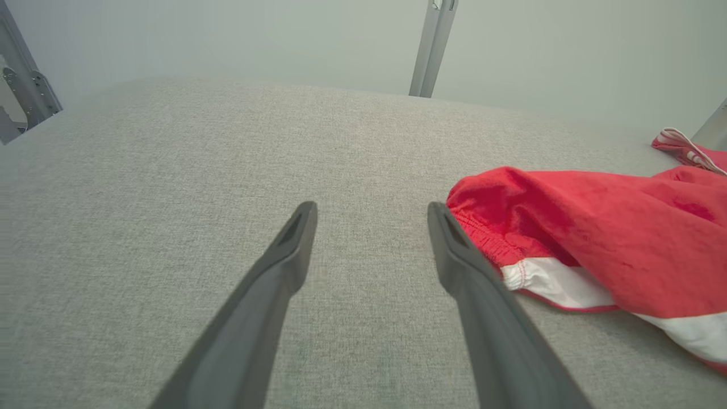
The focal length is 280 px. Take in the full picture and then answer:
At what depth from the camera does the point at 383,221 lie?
21.3 centimetres

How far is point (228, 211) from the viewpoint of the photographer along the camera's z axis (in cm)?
20.1

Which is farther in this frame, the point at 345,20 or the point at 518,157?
the point at 345,20

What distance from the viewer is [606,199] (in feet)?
0.580

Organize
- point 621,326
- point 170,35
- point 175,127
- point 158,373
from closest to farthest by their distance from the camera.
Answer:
1. point 158,373
2. point 621,326
3. point 175,127
4. point 170,35

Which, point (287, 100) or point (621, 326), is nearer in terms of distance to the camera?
point (621, 326)

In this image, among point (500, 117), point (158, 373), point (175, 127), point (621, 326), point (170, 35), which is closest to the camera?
point (158, 373)

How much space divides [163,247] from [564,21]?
89.3cm

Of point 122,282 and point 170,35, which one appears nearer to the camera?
point 122,282

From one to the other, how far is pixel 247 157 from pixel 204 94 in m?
0.155

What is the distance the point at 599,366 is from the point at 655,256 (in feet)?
0.245

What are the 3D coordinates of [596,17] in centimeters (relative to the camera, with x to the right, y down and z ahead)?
(56.0, -44.2, 63.4)

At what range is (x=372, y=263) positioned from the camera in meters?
0.187

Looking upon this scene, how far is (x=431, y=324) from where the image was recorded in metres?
0.166

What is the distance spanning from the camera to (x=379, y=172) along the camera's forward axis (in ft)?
0.841

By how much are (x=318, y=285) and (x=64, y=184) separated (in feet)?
0.694

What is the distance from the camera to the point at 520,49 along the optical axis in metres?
0.678

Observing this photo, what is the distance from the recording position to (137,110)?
0.287 m

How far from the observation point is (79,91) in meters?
0.645

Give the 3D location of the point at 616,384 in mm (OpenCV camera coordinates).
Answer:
(149, 109, 156)

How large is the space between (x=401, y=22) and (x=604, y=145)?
0.498m

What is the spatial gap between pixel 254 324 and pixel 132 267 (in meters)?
0.150

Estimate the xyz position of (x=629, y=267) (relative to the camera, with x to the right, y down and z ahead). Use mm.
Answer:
(160, 40, 162)
